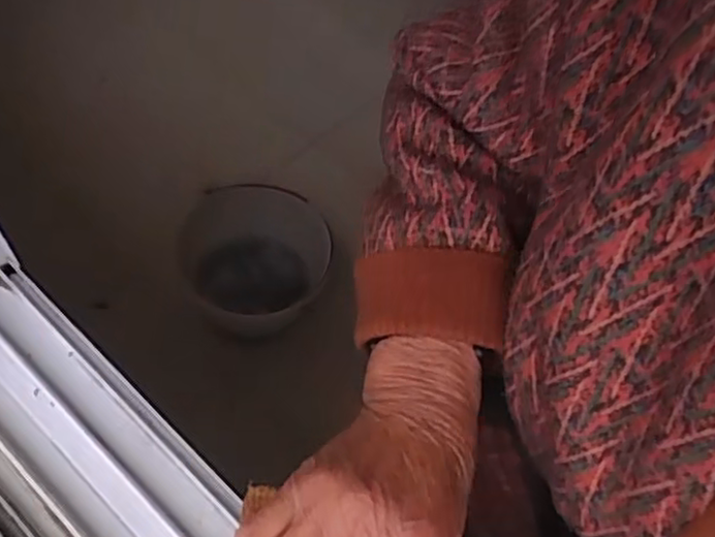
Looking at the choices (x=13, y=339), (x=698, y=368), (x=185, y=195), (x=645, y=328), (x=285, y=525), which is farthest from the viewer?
(x=185, y=195)

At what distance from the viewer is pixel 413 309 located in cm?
33.1

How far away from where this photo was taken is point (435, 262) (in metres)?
0.339

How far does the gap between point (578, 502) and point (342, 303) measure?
44.79 inches

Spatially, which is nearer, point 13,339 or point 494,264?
point 494,264

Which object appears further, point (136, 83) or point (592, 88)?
point (136, 83)

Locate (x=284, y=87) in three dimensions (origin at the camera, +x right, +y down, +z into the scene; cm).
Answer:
(-22.8, -56.7, 223.0)

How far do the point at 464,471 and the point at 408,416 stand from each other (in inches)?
1.29

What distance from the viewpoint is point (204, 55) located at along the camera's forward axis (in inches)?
79.91

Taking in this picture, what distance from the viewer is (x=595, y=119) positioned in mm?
276

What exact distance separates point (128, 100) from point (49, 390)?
167.4cm

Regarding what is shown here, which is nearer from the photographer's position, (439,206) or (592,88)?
(592,88)

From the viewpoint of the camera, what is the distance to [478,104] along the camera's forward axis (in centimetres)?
34.6

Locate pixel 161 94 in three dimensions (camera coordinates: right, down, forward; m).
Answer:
(-0.539, -0.479, 1.962)

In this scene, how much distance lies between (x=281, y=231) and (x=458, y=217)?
3.497 feet

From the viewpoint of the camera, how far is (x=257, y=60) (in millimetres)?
2150

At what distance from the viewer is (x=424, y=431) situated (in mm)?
304

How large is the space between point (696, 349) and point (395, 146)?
0.654 feet

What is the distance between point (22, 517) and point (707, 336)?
1.000ft

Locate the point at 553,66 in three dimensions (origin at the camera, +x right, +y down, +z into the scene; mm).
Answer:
(83, -86, 303)

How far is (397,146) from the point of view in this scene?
382 mm

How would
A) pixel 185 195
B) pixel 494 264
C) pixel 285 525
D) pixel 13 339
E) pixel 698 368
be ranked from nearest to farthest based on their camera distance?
pixel 698 368 → pixel 285 525 → pixel 494 264 → pixel 13 339 → pixel 185 195

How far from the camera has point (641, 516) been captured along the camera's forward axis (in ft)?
0.861
